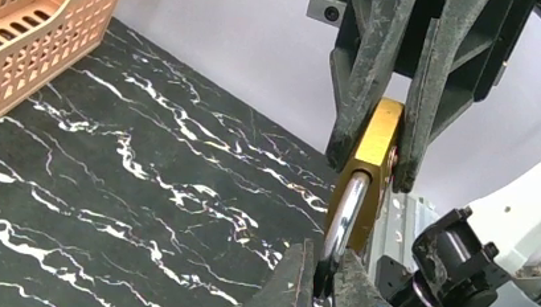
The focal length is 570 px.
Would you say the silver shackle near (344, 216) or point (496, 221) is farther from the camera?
Point (496, 221) is the farther one.
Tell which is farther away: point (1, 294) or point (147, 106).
Point (147, 106), by depth.
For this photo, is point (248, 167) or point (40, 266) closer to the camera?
Point (40, 266).
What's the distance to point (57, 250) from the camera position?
Roughly 456 mm from the viewpoint.
